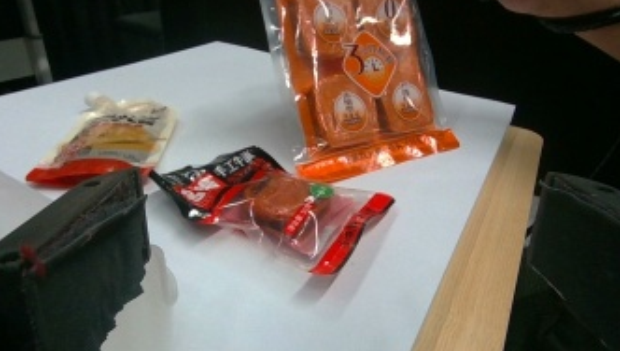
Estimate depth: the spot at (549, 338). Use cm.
About 24.1 cm.
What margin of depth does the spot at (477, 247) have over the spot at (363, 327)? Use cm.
Looks like 9.8 cm.
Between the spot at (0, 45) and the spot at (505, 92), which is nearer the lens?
The spot at (505, 92) is closest.
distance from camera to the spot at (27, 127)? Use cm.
The depth is 38.5 cm.
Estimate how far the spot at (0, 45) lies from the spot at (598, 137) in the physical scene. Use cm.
Best guess: 201.6 cm.
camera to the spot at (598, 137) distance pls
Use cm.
98.3 cm, roughly.
